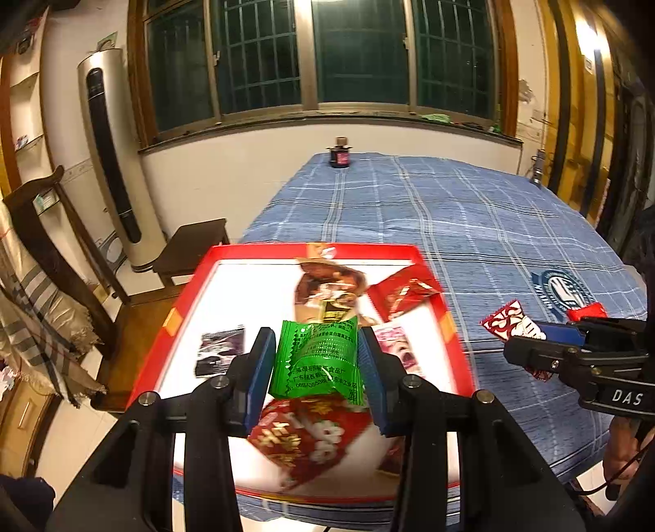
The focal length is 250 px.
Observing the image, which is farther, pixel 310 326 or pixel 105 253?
pixel 105 253

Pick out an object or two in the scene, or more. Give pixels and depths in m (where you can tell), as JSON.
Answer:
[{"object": "green snack packet", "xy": [317, 360], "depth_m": 0.109}, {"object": "tall floor air conditioner", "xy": [111, 156]}, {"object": "blue plaid tablecloth", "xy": [429, 212], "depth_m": 0.397}, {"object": "round navy emblem", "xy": [563, 290]}, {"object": "brown packet", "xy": [328, 287], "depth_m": 0.220}, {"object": "red snack box", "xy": [180, 315], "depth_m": 0.233}]

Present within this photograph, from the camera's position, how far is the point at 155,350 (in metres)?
0.187

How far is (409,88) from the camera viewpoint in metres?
1.161

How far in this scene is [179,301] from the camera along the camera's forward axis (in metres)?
0.234

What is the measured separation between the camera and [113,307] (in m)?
1.386

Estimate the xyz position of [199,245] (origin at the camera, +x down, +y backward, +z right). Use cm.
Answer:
(-9.3, -95.4, -47.3)

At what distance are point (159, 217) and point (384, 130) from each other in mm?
1869

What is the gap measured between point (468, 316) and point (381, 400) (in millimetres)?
226

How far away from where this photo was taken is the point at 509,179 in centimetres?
53.5

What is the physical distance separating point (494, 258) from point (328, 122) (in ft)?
4.294

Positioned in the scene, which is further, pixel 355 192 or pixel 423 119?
pixel 423 119

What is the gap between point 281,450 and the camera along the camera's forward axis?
12.3 cm

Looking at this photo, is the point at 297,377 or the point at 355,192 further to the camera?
the point at 355,192

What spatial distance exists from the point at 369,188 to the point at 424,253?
0.227 meters

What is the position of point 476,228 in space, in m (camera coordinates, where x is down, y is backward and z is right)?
(-0.069, -0.370, 0.278)

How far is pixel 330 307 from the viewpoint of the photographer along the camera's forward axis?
0.211 metres

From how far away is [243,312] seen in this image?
256mm
